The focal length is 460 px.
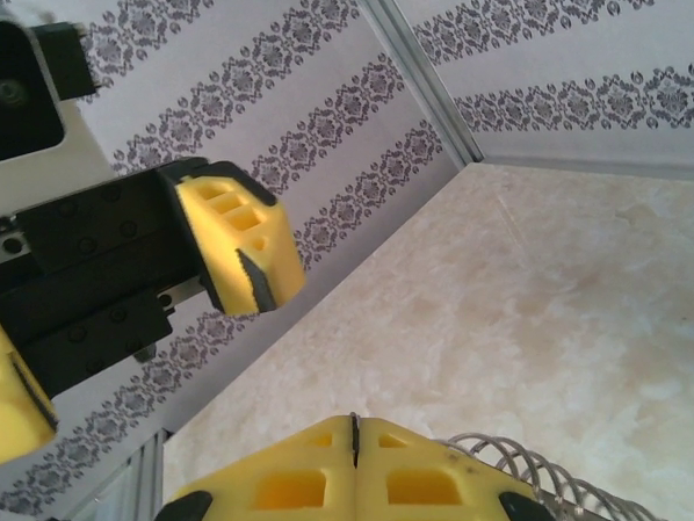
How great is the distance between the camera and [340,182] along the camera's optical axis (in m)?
0.788

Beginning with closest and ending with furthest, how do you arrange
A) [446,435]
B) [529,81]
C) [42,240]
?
[42,240], [446,435], [529,81]

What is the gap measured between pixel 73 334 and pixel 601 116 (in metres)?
0.590

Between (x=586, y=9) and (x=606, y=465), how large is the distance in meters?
0.436

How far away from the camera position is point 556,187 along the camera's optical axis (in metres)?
0.592

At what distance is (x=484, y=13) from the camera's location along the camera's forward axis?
58.3cm

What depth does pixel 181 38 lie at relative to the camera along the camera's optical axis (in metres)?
0.654

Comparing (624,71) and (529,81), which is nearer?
(624,71)

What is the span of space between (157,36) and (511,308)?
593 millimetres

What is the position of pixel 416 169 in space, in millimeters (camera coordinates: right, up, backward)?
(126, 164, -832)

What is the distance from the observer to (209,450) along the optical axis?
0.637 m

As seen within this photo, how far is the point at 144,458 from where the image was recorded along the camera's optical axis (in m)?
0.737

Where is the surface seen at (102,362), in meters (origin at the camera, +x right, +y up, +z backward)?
(-0.097, -0.041, -0.181)

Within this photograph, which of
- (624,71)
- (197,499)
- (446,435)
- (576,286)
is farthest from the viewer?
(624,71)

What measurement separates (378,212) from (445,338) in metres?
0.363

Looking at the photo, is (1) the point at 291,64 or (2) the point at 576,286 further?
(1) the point at 291,64

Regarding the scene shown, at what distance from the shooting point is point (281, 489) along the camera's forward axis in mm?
71

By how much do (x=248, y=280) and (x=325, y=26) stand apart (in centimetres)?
67.7

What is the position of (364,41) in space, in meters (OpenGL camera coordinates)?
(0.029, 0.355, -0.743)

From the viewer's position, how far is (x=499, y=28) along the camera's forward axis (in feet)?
1.903

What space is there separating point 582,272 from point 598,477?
0.703ft

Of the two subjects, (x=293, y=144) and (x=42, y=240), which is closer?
(x=42, y=240)

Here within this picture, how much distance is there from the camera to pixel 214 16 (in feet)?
2.170
